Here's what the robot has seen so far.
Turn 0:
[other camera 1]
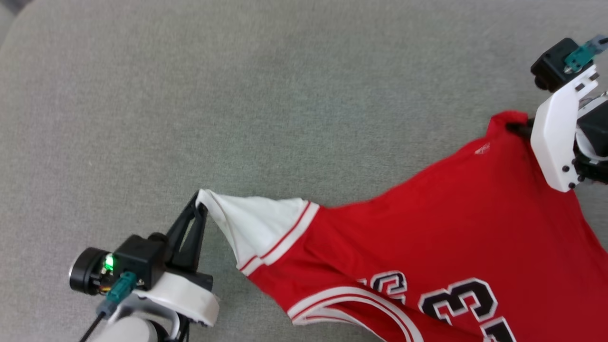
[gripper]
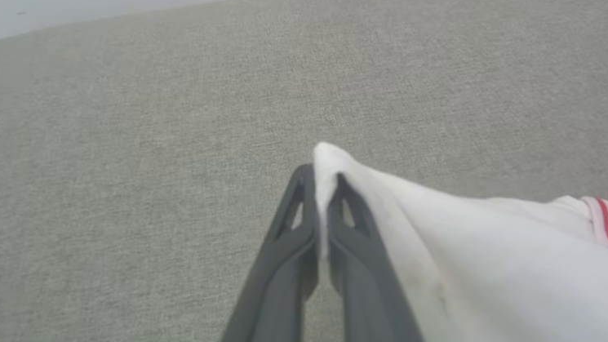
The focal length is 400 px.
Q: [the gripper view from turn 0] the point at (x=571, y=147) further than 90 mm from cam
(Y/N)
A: Y
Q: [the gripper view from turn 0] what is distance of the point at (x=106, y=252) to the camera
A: about 198 mm
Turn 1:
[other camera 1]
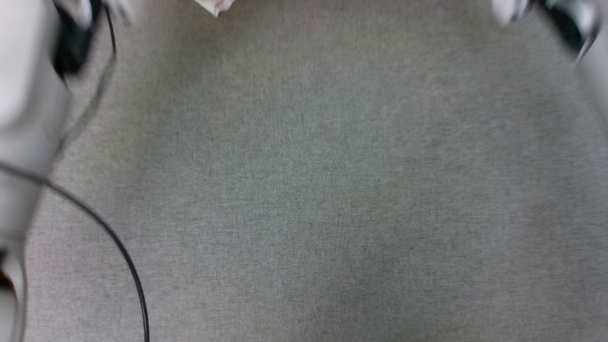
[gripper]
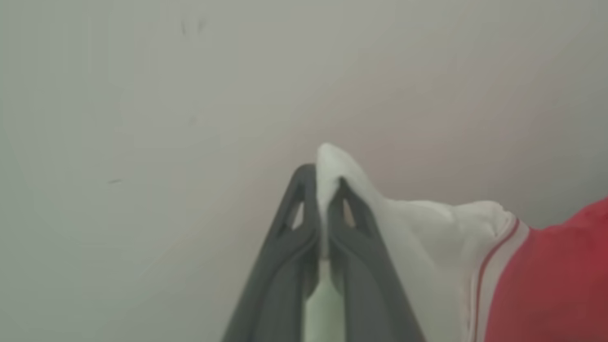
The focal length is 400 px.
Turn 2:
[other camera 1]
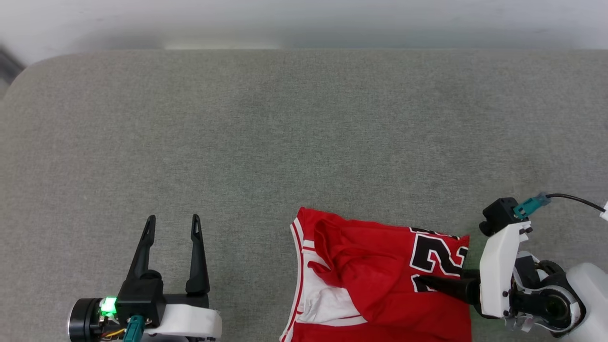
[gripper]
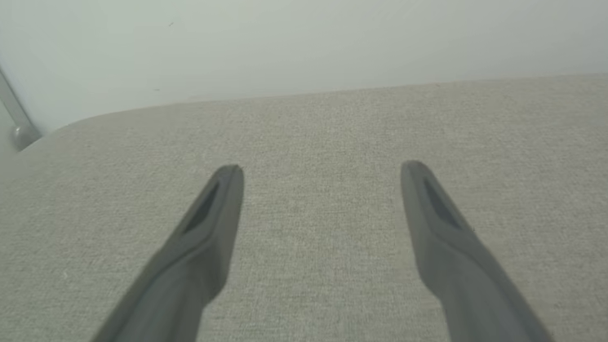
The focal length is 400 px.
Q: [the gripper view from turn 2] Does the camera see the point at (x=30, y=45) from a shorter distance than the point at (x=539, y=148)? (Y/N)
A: N
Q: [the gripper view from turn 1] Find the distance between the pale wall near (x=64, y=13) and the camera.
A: about 261 mm
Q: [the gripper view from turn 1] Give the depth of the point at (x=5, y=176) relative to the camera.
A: about 283 mm
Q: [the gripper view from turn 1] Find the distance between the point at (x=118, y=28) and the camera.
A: about 268 mm
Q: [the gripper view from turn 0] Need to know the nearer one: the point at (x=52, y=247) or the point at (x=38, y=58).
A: the point at (x=52, y=247)
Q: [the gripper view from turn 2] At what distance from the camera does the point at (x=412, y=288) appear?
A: about 213 mm
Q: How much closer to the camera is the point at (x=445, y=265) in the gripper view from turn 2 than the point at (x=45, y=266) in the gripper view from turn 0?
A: 122 mm
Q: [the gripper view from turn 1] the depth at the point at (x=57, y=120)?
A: about 280 mm
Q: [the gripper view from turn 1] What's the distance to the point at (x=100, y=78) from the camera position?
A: about 277 mm
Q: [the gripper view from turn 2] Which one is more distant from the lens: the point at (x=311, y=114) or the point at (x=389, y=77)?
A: the point at (x=389, y=77)
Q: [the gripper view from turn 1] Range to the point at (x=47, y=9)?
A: about 260 mm
